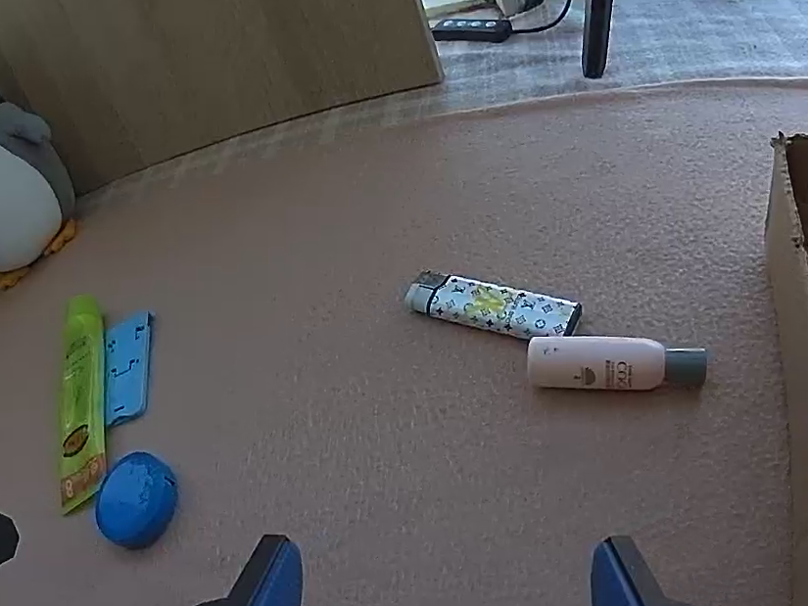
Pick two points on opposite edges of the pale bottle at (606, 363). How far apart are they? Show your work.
Physical size ≈ 7.3 cm
Opposite edges: (526, 361), (707, 367)
Size in pixels = √((707 - 526)² + (367 - 361)²) = 181 px
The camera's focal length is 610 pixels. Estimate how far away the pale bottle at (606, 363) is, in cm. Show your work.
Distance = focal length · physical size / size in pixels = 610 · 7.3 / 181 = 24.6 cm
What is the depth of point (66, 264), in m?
0.449
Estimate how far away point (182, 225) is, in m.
0.411
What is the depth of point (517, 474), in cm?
23.8
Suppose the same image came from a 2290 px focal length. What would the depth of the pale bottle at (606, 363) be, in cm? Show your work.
Distance = focal length · physical size / size in pixels = 2290 · 7.3 / 181 = 92.4 cm
